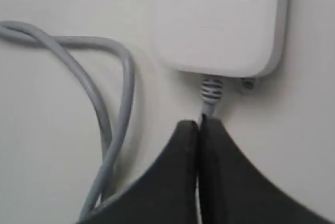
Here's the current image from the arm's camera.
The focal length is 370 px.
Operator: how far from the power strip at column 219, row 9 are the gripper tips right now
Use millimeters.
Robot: 90 millimeters
